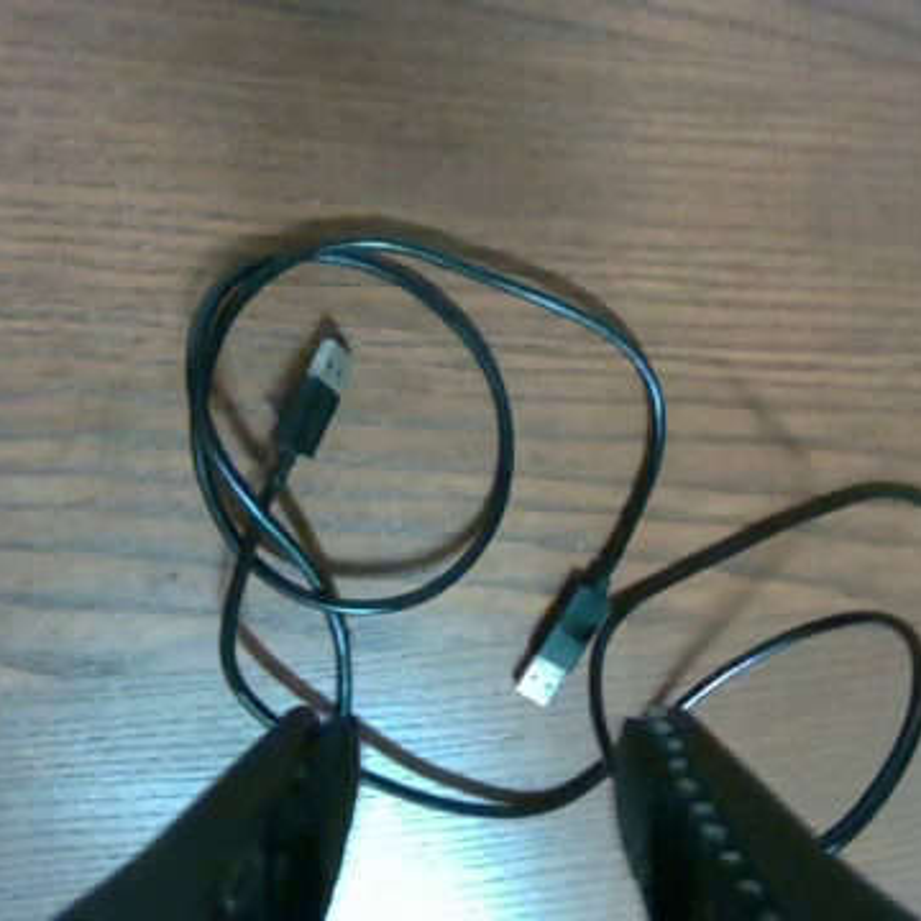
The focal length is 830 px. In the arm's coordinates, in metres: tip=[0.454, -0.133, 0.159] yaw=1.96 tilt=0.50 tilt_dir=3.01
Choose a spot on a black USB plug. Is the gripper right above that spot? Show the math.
Black USB plug: pixel (315, 395)
Spot straight below the gripper: (344, 554)
Offset right in the image ≈ -0.009 m
Offset up in the image ≈ 0.048 m
Image right, in the arm's axes = (cos(yaw), sin(yaw)) = (cos(1.96), sin(1.96)) = (-0.379, 0.925)
Image up, in the arm's axes = (-sin(yaw), cos(yaw)) = (-0.925, -0.379)
Move = offset right · image right + offset up · image up = -0.009 · (-0.379, 0.925) + 0.048 · (-0.925, -0.379) = (-0.041, -0.027) m
New position = tip + move = (0.454, -0.133) + (-0.041, -0.027) = (0.413, -0.160) m
Distance to move = √((-0.041)² + (-0.027)²) = 0.049 m
Lined up (within 0.02 m)? 0.049 ≥ 0.02, so no
